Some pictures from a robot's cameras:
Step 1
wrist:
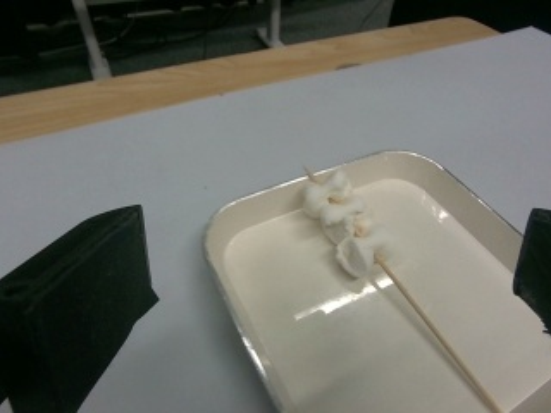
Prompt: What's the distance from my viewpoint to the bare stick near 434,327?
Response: 16.8 centimeters

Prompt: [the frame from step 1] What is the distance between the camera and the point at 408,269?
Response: 19.3 centimeters

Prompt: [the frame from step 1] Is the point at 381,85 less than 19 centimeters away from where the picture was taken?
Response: no

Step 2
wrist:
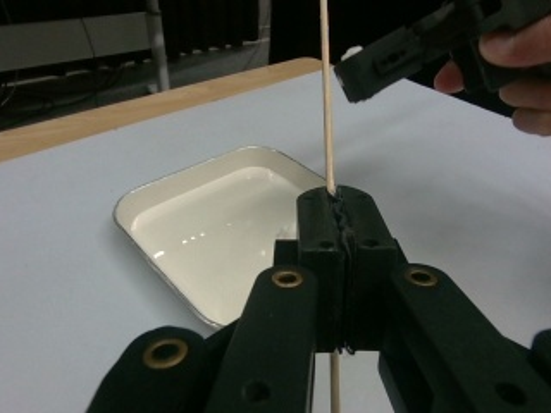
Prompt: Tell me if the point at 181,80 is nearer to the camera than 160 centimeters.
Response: no

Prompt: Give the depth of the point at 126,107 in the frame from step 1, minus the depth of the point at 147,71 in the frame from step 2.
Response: -182.9 centimeters

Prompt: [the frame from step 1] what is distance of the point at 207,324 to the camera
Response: 17.2 centimeters

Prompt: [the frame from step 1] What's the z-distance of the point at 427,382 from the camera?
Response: 15.4 centimeters

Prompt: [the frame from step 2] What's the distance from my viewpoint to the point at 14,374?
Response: 19.4 centimeters

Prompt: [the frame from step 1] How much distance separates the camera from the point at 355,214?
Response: 19.4 centimeters

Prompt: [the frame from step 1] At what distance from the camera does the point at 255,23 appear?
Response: 193.4 centimeters

